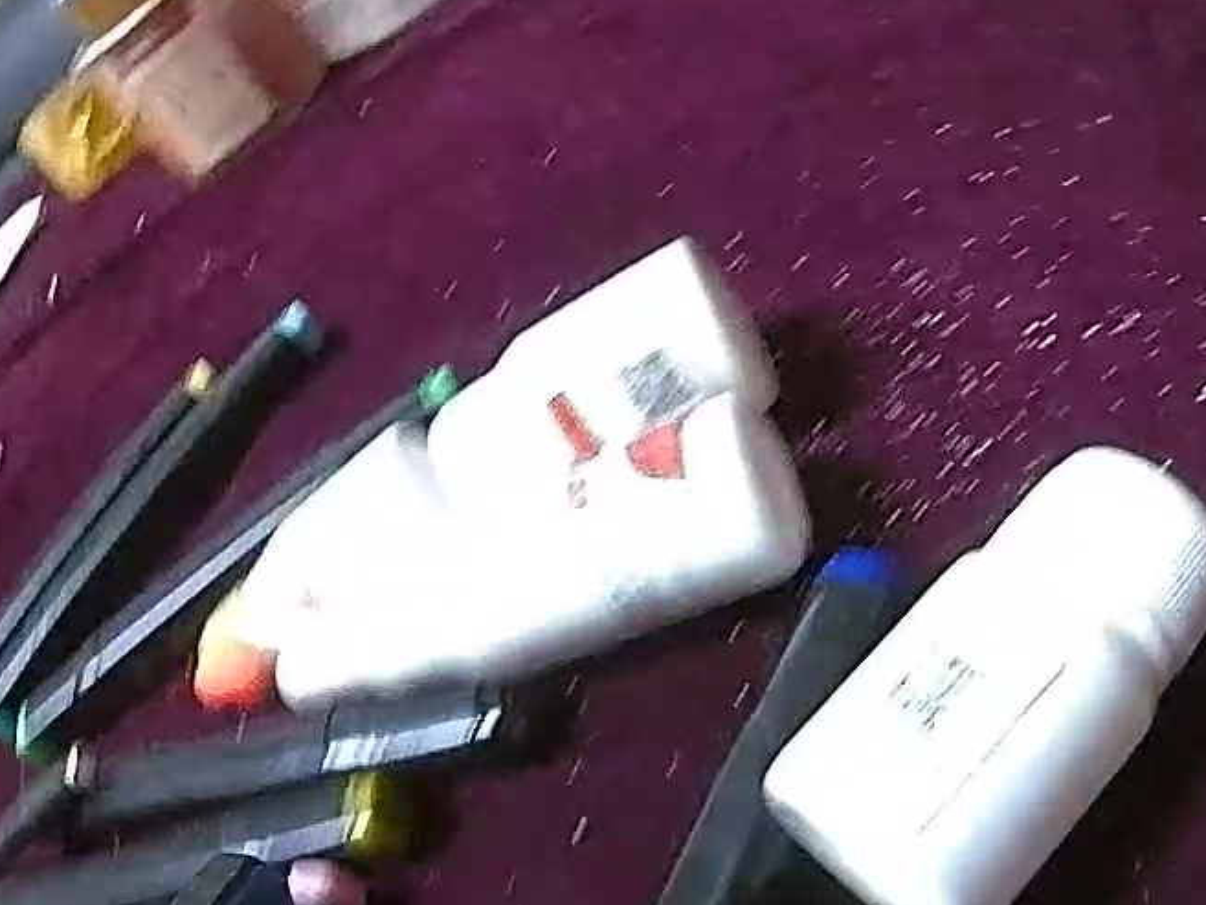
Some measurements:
Can the hand, opened 5cm, get around the white pill bottle at (970, 742)?
(A) No
(B) Yes
Answer: (B) Yes
